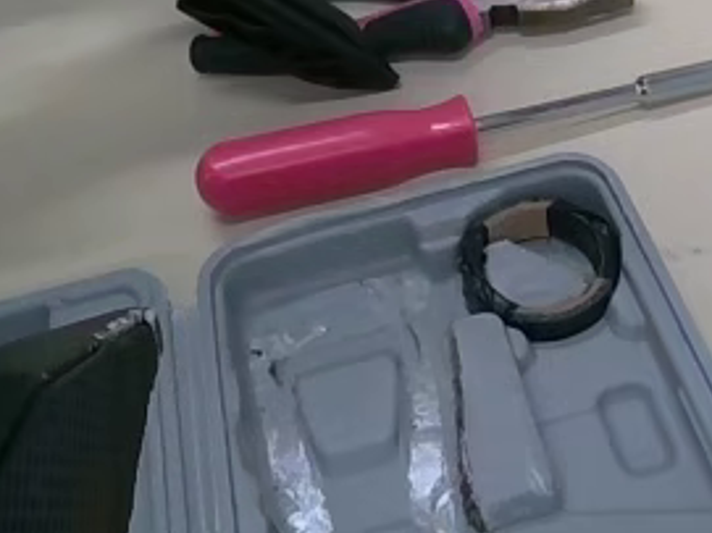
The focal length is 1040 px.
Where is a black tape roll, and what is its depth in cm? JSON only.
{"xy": [542, 216], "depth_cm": 29.4}
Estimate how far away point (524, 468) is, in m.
0.245
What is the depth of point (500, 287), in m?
0.284
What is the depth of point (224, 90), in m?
0.378
